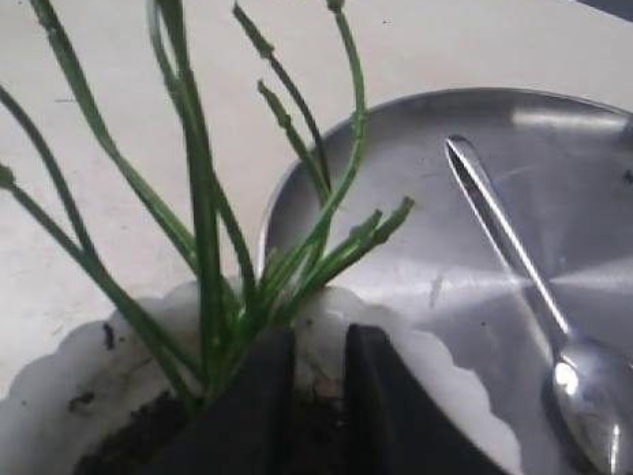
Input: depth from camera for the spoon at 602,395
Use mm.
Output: About 254 millimeters from the camera.
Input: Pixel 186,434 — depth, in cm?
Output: 8.3 centimeters or so.
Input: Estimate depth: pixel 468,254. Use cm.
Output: Estimated at 30.9 centimeters.
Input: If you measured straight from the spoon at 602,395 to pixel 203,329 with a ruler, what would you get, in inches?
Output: Straight line: 6.3 inches.
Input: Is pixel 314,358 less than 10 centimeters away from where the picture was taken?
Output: No
